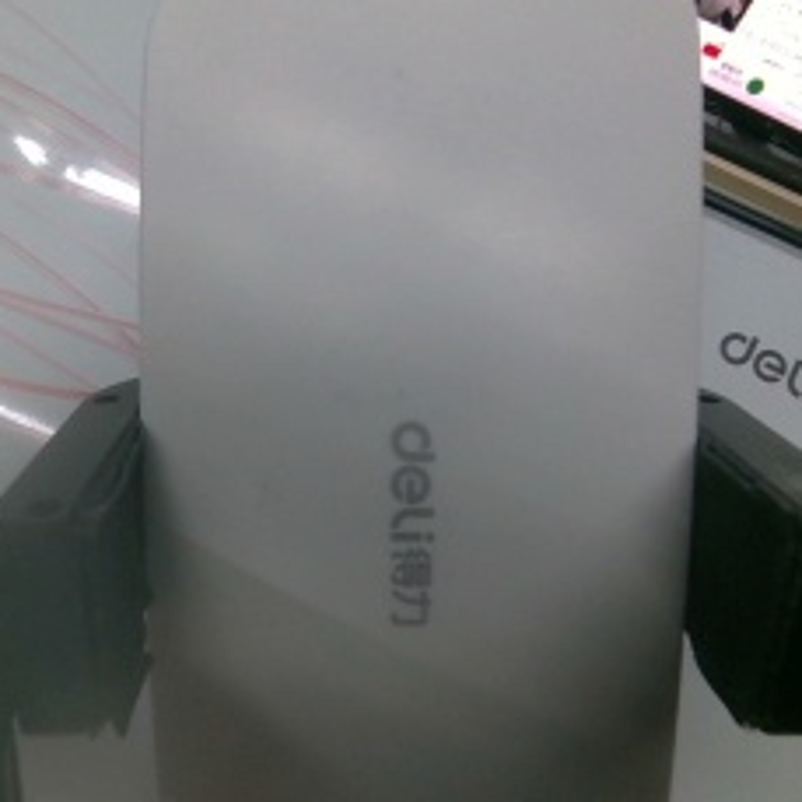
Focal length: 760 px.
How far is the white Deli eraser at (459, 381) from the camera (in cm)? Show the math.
Actual span ≈ 6.0 cm
Edge pixels: (141, 381), (695, 381)
Span in the image = 695 - 141 = 554 px
Distance = focal length * actual span / span in the image = 760 * 6.0 / 554 = 8.2 cm
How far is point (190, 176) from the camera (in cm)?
8.2
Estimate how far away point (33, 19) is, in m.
0.144
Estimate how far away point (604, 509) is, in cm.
8.1
